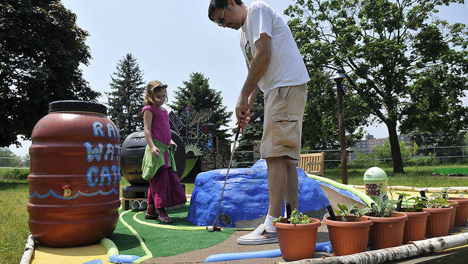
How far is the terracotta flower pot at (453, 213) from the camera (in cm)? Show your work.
Edge pixels: (451, 200), (452, 230)
Actual size ≈ 25.5 cm
Apparent size = √((452 - 451)² + (230 - 200)²) = 30 px
Focal length ≈ 320 px
Depth = focal length × actual size / apparent size = 320 × 25.5 / 30 = 272.0 cm
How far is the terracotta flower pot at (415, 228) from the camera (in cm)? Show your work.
Edge pixels: (414, 211), (414, 241)
Actual size ≈ 20.5 cm
Apparent size = 241 - 211 = 30 px
Depth = focal length × actual size / apparent size = 320 × 20.5 / 30 = 218.7 cm
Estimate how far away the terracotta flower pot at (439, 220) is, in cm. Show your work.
Edge pixels: (438, 208), (438, 236)
Actual size ≈ 21.6 cm
Apparent size = 236 - 208 = 28 px
Depth = focal length × actual size / apparent size = 320 × 21.6 / 28 = 246.9 cm
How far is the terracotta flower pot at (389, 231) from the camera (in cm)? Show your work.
Edge pixels: (365, 216), (407, 216)
Actual size ≈ 26.8 cm
Apparent size = 407 - 365 = 42 px
Depth = focal length × actual size / apparent size = 320 × 26.8 / 42 = 204.2 cm
